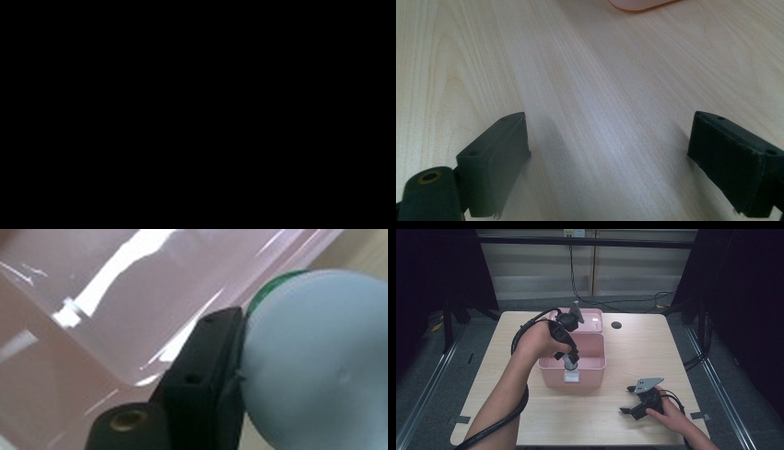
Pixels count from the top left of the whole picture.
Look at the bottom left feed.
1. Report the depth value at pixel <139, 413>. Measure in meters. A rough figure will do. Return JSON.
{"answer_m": 0.07}
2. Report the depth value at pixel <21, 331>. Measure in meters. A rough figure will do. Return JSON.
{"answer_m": 0.27}
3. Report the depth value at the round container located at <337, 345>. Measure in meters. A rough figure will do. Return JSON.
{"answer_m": 0.08}
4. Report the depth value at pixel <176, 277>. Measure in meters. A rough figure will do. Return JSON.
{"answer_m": 0.30}
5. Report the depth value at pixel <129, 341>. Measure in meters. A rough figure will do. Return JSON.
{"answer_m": 0.31}
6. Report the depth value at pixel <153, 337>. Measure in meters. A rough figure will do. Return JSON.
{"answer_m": 0.31}
